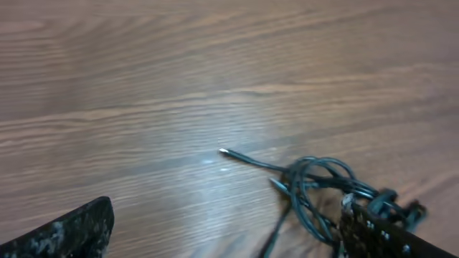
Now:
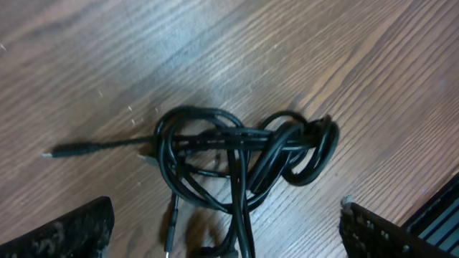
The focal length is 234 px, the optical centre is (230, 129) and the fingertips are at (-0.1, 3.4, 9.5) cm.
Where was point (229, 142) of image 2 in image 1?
[345, 185]
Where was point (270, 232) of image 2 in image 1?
out of view
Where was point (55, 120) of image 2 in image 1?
[233, 135]
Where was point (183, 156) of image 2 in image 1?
[308, 186]
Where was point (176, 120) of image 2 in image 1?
[308, 163]
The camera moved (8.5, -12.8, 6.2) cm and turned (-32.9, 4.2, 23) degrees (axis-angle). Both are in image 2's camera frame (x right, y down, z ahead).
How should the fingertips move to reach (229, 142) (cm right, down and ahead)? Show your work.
In image 1: (345, 185)
Lens distortion: small
Corrected for the turn = (345, 185) rotated by (32.9, -4.2, -23) degrees = (318, 0)
Parallax in y = 0 - 142 = -142 px
Pixels from centre = 0 - 129 = -129 px
Depth = (focal length * move down - pixels from centre * move ahead) / parallax = (234 * (-12.8) - (-129) * 6.2) / (-142) = (-2995.2 - (-799.8)) / (-142) = -2195.4 / (-142) = 15.5 cm
Right of the camera = (x - centre x) * depth / focal length = (229 - 230) * 15.5 / 234 = -0.1 cm
Down from the camera = (y - centre y) * depth / focal length = (142 - 129) * 15.5 / 234 = 0.9 cm
From the fingertips = (right, down, depth) - fingertips = (-0.1, 0.9, 15.5) - (-0.1, 3.4, 9.5) = (0.0, -2.5, 6.0) cm
Is that point where the fingertips would close? no
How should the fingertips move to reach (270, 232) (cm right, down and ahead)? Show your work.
In image 1: out of view, so can't triangulate
Estimated depth ~ 22.7 cm
Right of the camera = (x - centre x) * depth / focal length = (270 - 230) * 22.7 / 234 = 3.9 cm
Down from the camera = (y - centre y) * depth / focal length = (232 - 129) * 22.7 / 234 = 10.0 cm
From the fingertips = (right, down, depth) - fingertips = (3.9, 10.0, 22.7) - (-0.1, 3.4, 9.5) = (4.0, 6.6, 13.2) cm
Is that point where the fingertips would close? no
